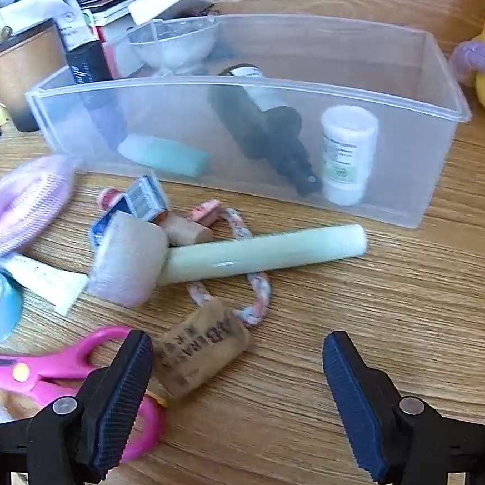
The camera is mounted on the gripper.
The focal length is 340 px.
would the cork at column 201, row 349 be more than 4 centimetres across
no
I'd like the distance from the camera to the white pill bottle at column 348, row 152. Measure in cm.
approx. 14.9 centimetres
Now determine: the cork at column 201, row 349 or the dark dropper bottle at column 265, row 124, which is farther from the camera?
the dark dropper bottle
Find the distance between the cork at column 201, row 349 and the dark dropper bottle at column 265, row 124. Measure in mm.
approx. 105 millimetres
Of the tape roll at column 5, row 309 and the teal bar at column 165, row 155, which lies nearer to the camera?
the tape roll
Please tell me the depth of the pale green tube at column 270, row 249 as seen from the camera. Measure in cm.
approx. 15.1 centimetres
